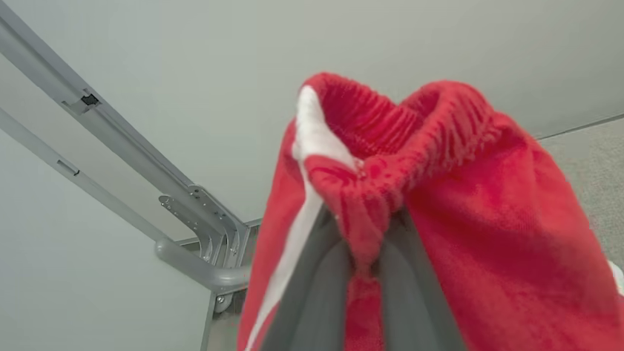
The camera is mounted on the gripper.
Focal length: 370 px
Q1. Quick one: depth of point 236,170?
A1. 718 millimetres

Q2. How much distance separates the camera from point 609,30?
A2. 466 millimetres

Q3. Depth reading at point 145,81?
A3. 582 millimetres

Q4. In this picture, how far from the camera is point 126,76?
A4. 578 millimetres

